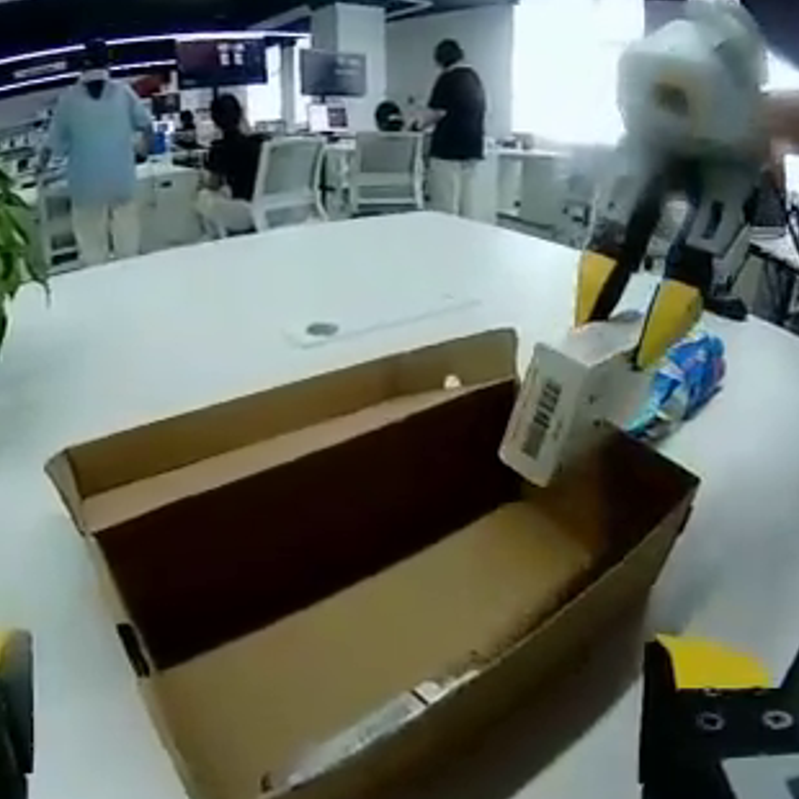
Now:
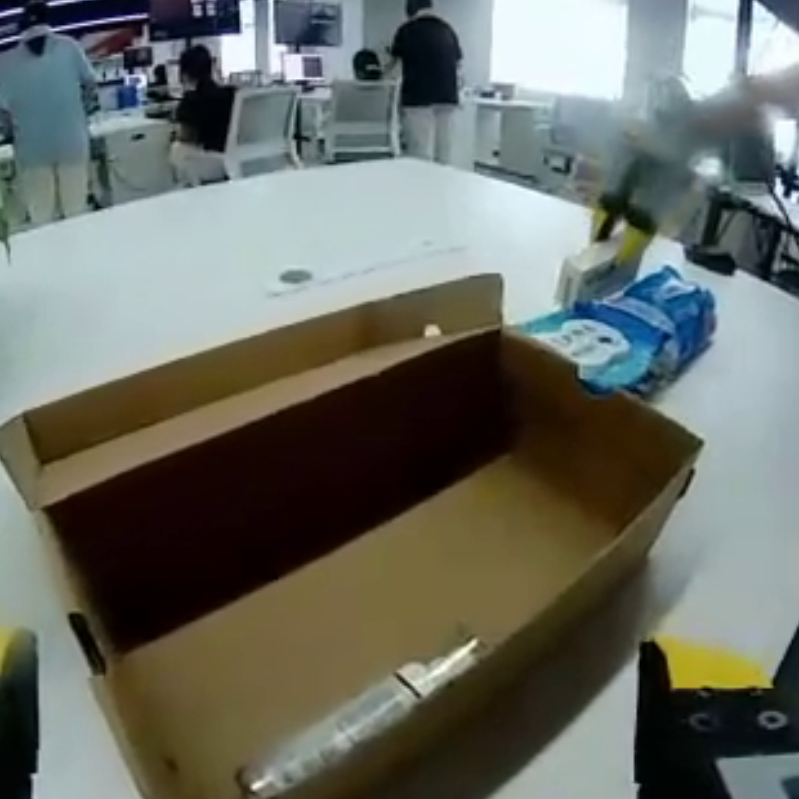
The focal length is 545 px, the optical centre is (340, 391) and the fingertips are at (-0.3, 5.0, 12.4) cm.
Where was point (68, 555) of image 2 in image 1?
[113, 575]
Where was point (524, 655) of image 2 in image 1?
[530, 675]
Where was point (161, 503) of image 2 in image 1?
[198, 534]
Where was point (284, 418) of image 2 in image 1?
[315, 460]
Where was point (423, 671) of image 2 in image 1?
[436, 688]
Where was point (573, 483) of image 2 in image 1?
[579, 521]
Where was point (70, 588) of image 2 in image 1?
[119, 603]
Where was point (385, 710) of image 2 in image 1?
[399, 719]
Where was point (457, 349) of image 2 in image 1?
[474, 399]
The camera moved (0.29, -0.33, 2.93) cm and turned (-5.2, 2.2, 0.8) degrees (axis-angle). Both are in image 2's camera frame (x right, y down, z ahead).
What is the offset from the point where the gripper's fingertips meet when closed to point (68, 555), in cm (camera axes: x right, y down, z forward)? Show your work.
Same point in image 1: (113, 575)
Lens distortion: too large to triangulate
Estimated depth ~ 21.4 cm
Right of the camera ~ -12.2 cm
Down from the camera ~ 7.3 cm
From the fingertips = (right, down, depth) - fingertips = (-12.2, 7.3, 21.4) - (-0.3, 5.0, 12.4) = (-11.9, 2.3, 9.0) cm
Between the fingers? no
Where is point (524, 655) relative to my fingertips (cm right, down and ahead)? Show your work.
Same point in image 1: (530, 675)
Lens distortion: too large to triangulate
Estimated depth ~ 19.9 cm
Right of the camera ~ 7.7 cm
Down from the camera ~ 11.0 cm
From the fingertips = (right, down, depth) - fingertips = (7.7, 11.0, 19.9) - (-0.3, 5.0, 12.4) = (8.0, 6.0, 7.5) cm
Between the fingers? no
